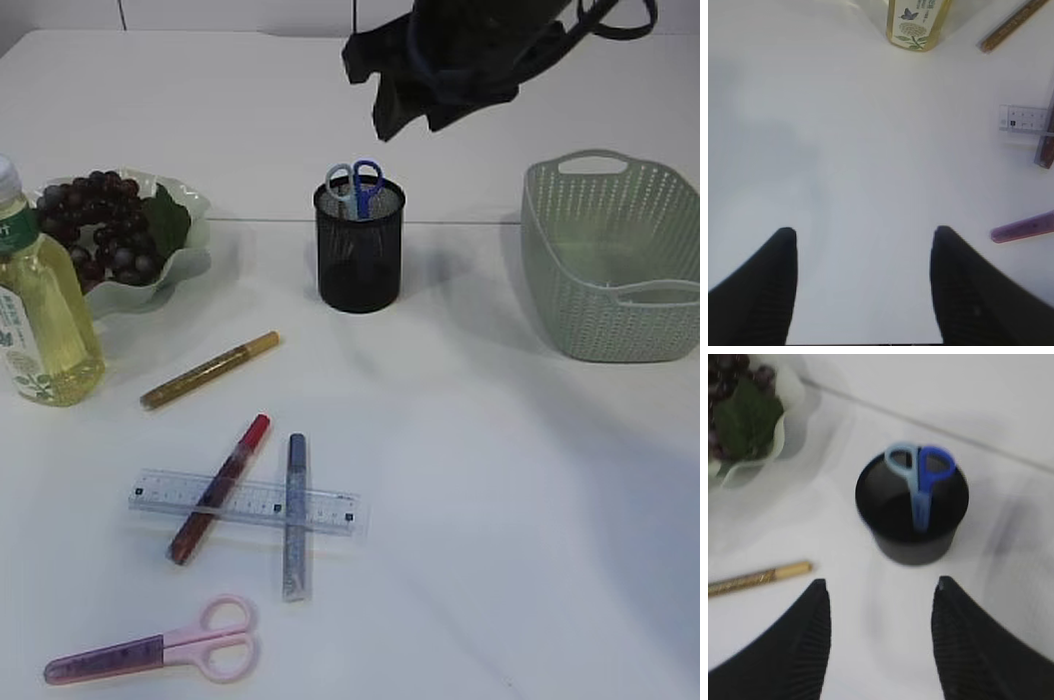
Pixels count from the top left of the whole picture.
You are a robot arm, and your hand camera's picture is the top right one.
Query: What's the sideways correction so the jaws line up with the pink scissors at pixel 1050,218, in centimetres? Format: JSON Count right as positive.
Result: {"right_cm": 19.9}
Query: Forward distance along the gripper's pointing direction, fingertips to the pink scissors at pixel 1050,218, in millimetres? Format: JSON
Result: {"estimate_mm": 238}
